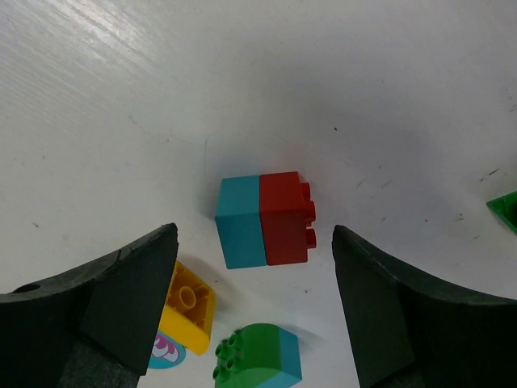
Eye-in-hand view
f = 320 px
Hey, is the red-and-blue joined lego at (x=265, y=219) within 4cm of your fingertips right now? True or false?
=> True
